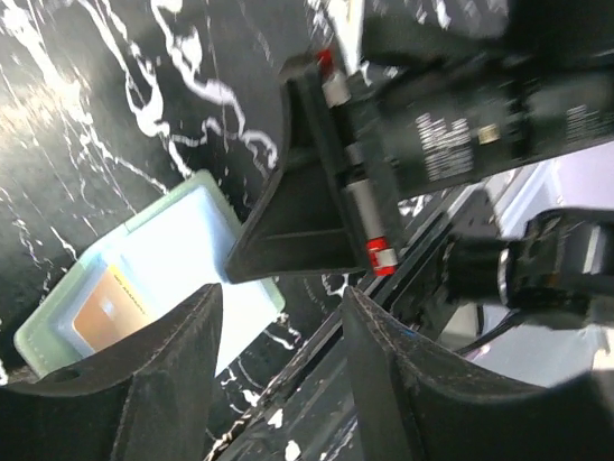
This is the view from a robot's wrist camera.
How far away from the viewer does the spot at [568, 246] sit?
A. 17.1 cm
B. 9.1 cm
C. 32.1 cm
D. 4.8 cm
C
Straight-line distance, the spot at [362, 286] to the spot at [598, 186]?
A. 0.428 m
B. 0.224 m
A
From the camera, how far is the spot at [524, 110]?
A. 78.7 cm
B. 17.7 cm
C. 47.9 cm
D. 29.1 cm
B
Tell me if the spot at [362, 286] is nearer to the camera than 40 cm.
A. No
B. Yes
B
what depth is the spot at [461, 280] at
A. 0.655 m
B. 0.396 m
B
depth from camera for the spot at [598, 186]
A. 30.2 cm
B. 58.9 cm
B
